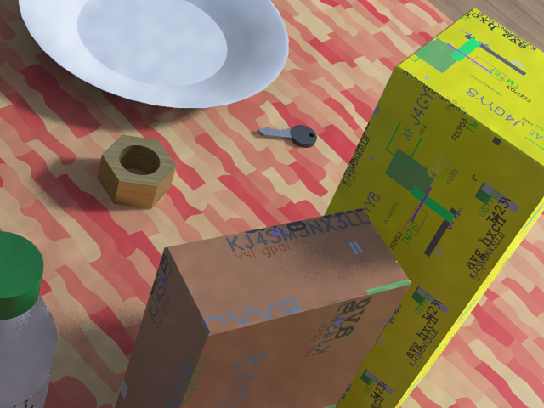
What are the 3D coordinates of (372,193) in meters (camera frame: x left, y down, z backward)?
(-0.043, -0.005, -0.415)

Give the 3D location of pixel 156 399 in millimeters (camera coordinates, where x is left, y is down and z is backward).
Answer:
(44, 74, -364)

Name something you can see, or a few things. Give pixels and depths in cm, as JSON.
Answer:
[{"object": "nut", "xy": [142, 161], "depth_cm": 58.4}, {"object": "box", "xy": [460, 181], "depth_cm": 38.4}, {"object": "key", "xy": [294, 134], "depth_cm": 64.7}]

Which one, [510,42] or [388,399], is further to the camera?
[388,399]

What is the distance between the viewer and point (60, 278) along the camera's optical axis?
520 millimetres

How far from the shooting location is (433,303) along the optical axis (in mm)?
425

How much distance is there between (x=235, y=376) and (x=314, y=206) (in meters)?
0.274

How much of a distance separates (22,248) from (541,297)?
37.6 cm

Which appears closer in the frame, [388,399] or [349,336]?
[349,336]

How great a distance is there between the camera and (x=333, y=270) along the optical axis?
34.7cm

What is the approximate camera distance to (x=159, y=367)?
0.356 m

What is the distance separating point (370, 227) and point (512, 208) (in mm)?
58

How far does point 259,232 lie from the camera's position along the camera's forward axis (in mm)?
350

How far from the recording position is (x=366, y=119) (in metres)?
0.685

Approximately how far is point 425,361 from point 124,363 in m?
0.155

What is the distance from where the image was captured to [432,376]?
545 millimetres

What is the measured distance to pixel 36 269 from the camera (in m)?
0.341
